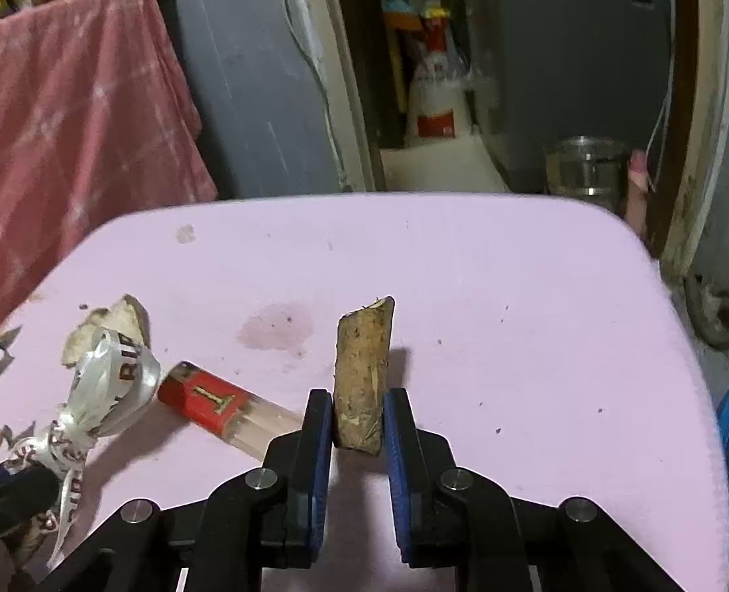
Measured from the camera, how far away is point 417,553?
0.066 metres

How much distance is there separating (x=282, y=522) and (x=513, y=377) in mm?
111

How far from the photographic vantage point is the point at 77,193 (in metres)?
0.357

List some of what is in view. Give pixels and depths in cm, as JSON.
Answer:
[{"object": "desk", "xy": [488, 277], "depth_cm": 19.6}, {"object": "rough brown wood chunk", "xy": [364, 370], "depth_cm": 12.6}, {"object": "red lighter", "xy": [217, 403], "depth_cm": 15.3}]

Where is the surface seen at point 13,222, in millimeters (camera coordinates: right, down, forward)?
(-331, -70, 275)

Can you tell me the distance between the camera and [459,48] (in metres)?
1.318

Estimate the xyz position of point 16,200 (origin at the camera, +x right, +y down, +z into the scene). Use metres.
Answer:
(-0.332, -0.091, 0.277)

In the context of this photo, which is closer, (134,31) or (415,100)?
(134,31)

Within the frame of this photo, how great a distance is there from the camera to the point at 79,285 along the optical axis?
0.851 ft

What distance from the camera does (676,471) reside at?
10.3cm

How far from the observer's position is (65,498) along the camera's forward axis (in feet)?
0.382

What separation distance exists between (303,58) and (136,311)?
1.757 ft

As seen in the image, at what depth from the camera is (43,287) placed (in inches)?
10.58

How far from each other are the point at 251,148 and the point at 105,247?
1.509 feet

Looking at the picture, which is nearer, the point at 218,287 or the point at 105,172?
the point at 218,287

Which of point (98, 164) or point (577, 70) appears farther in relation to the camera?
point (577, 70)

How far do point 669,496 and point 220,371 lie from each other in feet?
0.630

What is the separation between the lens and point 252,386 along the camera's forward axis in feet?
0.556
